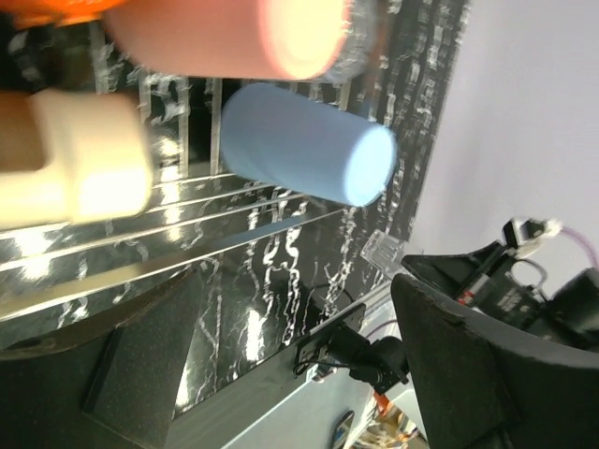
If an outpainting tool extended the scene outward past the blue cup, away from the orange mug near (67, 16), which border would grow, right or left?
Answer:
right
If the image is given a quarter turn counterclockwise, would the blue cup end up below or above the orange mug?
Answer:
above
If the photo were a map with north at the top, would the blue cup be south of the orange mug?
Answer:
yes
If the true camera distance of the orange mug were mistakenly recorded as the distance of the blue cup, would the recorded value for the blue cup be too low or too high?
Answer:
too low
